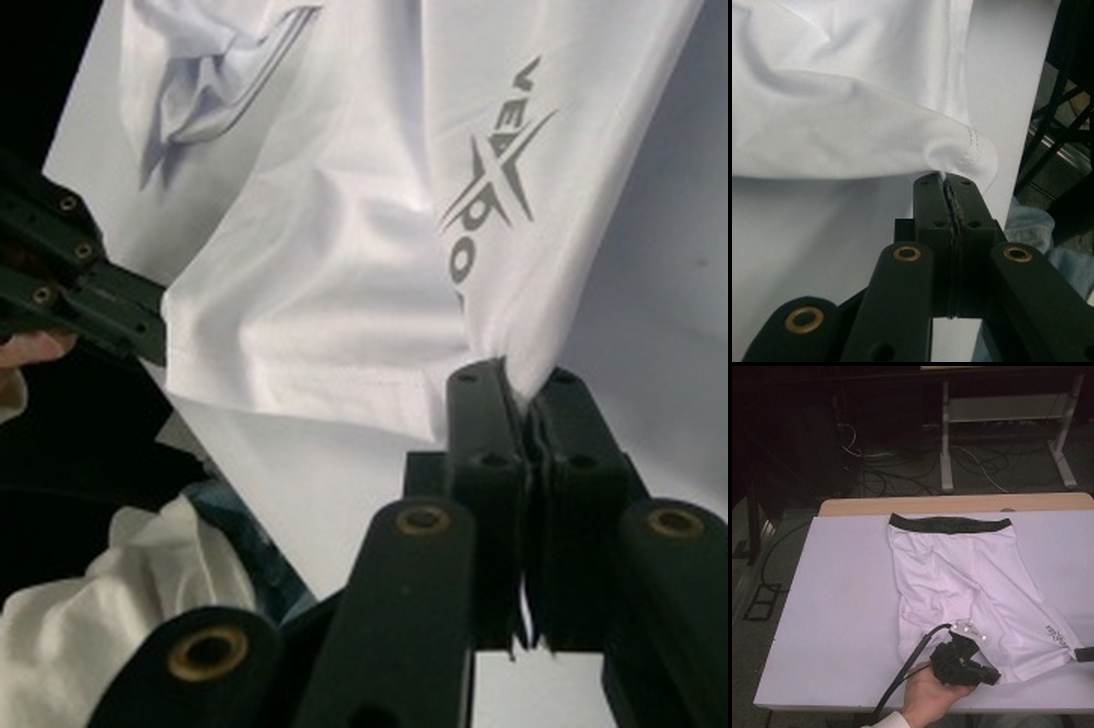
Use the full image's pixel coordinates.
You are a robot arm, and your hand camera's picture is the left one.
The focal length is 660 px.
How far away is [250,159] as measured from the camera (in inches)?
11.48

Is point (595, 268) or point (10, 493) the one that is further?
point (10, 493)

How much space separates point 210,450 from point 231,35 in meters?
0.20

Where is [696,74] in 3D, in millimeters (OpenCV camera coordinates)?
(69, -60, 129)

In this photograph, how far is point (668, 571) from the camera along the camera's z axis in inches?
2.28

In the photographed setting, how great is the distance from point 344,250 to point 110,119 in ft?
1.13

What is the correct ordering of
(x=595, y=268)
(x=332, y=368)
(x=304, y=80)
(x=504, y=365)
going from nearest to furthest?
(x=504, y=365) → (x=595, y=268) → (x=332, y=368) → (x=304, y=80)

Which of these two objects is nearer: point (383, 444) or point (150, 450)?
point (383, 444)

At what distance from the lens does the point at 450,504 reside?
7.3cm

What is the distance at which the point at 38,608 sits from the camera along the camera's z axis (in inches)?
14.33

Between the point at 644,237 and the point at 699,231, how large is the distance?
12 mm

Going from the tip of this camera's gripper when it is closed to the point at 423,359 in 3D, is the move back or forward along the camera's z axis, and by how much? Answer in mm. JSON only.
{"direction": "forward", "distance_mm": 63}

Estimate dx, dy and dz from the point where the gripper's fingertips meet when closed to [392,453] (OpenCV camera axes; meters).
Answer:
(-0.014, 0.019, 0.077)

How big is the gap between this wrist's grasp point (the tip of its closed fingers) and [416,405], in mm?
59

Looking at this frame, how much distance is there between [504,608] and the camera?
0.252 ft

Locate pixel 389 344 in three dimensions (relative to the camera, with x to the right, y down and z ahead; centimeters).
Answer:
(0.7, -0.5, 18.0)

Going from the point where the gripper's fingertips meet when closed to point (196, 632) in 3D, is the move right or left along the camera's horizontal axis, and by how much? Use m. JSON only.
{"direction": "left", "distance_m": 0.037}

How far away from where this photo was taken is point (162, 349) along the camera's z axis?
225 millimetres

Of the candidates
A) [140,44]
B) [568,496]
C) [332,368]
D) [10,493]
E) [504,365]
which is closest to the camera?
[568,496]

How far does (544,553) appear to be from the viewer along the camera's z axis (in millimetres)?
75

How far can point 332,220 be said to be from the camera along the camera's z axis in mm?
206

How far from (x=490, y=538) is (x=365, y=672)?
2.9cm

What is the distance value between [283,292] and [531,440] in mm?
131

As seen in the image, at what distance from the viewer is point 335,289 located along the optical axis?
196 mm

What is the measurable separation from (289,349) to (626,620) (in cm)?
14.6

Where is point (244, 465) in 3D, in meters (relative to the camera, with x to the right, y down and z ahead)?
(-0.043, 0.037, 0.248)

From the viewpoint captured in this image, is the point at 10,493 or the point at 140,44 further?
the point at 10,493
